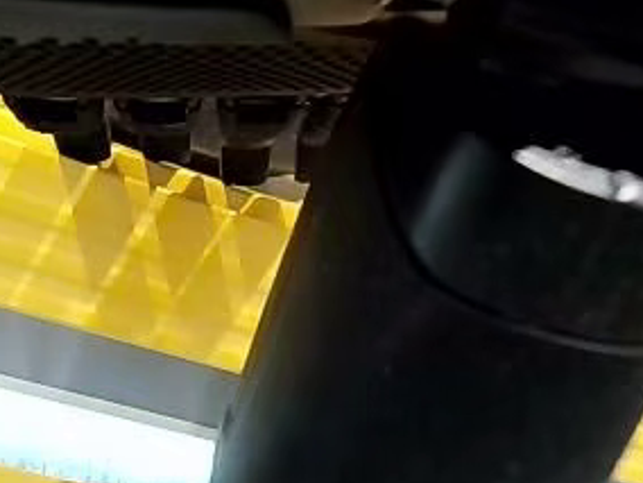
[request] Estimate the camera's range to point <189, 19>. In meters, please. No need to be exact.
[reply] I'd say 0.06 meters.
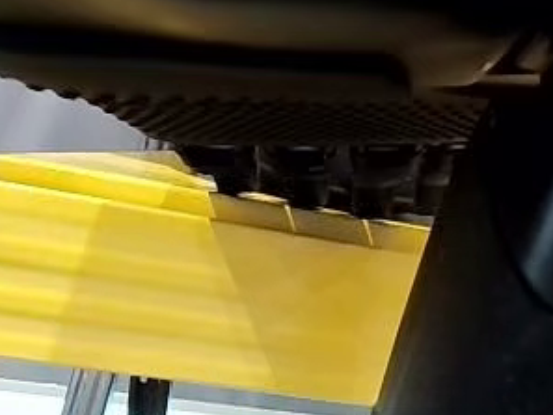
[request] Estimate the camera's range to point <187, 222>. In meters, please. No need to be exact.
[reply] I'd say 0.16 meters.
